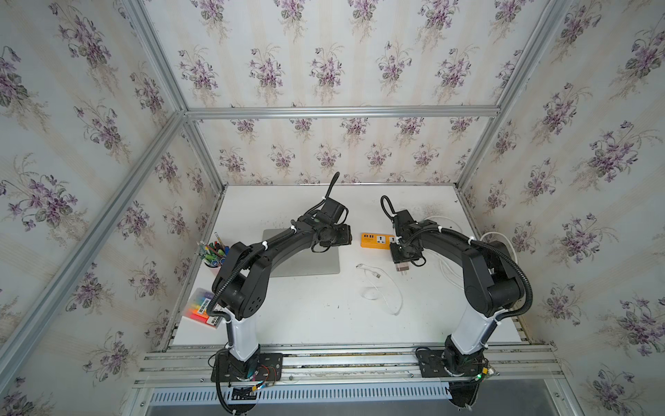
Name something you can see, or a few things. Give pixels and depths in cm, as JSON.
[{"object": "silver closed laptop", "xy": [327, 262], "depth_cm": 95.7}, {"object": "pink pen cup", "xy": [213, 254], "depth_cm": 86.8}, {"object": "aluminium front rail", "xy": [303, 365], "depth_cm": 75.4}]
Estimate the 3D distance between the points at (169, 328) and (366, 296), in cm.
67.3
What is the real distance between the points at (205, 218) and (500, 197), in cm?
124.6
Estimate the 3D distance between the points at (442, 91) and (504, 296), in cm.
76.4
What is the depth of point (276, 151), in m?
1.121
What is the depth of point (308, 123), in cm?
103.4
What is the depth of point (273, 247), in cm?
54.0
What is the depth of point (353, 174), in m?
1.228
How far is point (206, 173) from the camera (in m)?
1.143
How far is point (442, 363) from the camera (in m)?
0.741
